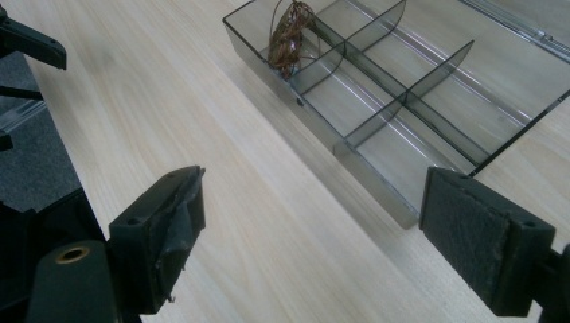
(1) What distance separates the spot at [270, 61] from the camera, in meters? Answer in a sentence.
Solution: The spot at [270, 61] sits 0.227 meters from the camera.
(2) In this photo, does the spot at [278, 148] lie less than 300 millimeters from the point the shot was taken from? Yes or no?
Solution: yes
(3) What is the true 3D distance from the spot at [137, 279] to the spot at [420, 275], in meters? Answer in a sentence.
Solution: Measured point to point, the spot at [137, 279] and the spot at [420, 275] are 0.151 meters apart.
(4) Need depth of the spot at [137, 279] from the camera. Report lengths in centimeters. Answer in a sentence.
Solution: The spot at [137, 279] lies at roughly 6.5 centimeters from the camera.
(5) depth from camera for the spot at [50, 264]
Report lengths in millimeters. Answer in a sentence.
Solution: In camera coordinates, the spot at [50, 264] has a depth of 60 millimeters.
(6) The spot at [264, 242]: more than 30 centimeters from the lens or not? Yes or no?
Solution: no
